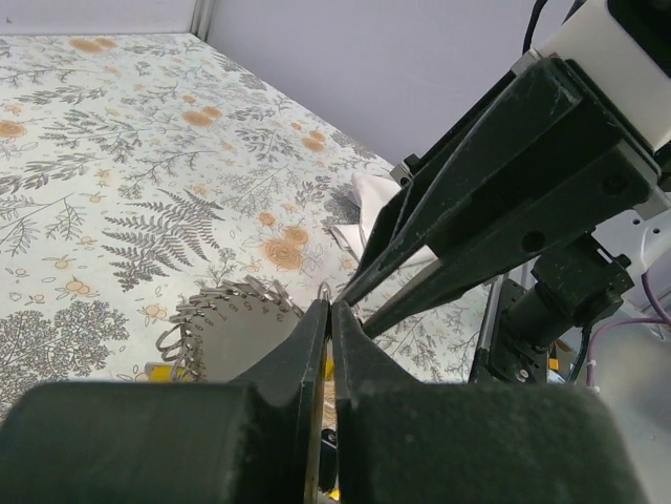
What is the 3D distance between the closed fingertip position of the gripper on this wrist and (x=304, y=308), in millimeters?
249

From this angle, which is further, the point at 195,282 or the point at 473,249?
the point at 195,282

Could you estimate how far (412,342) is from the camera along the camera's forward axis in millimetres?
422

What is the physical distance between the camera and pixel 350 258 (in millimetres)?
481

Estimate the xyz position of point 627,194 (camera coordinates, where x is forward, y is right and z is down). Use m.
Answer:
(0.136, 0.098, -0.021)

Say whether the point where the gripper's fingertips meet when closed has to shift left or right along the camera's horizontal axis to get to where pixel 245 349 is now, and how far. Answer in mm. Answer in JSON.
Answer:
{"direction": "left", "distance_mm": 35}

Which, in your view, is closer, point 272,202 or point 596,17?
point 596,17

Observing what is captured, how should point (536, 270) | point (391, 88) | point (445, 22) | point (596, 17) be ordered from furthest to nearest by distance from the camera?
point (391, 88) → point (445, 22) → point (536, 270) → point (596, 17)

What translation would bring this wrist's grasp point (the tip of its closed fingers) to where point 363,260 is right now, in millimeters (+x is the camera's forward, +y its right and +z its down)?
(42, 16, -17)

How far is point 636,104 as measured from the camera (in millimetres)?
137

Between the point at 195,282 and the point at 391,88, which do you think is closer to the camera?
the point at 195,282

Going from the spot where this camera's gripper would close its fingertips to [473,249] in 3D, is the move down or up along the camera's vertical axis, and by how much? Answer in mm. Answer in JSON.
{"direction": "up", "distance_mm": 22}

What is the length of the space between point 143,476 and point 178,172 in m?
0.477

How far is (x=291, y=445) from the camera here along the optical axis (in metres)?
0.052

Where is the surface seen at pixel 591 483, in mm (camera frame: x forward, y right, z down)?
(29, 19, 17)

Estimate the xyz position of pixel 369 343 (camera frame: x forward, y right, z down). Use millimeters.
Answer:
(101, 8, 21)

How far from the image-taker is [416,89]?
71.2 cm

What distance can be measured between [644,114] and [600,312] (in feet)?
1.075

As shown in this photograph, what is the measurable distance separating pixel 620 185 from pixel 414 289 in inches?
3.12

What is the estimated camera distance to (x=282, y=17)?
0.751 meters

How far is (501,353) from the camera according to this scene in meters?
0.457

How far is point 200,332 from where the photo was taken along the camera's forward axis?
0.170m

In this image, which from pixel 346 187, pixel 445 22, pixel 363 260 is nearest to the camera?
pixel 363 260

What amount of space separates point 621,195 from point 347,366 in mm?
116

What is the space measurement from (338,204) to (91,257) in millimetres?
311

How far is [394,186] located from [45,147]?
15.70 inches

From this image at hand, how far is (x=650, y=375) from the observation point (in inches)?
22.59
